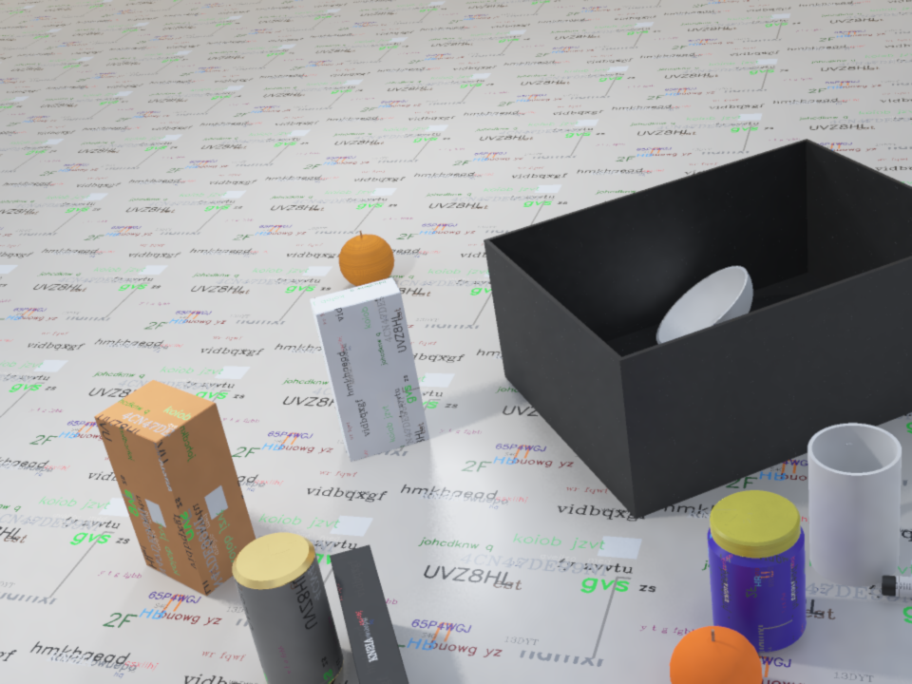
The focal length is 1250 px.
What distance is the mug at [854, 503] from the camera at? 98.4 centimeters
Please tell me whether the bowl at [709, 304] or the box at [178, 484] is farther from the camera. the bowl
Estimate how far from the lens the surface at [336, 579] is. 99.8 centimeters
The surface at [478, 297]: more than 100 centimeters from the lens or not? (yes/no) yes
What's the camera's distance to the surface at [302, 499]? 125.1 centimeters
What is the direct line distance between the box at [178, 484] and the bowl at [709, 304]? 63.9 centimeters
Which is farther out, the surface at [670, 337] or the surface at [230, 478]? the surface at [670, 337]
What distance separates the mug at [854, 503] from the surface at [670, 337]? 43.6 centimeters
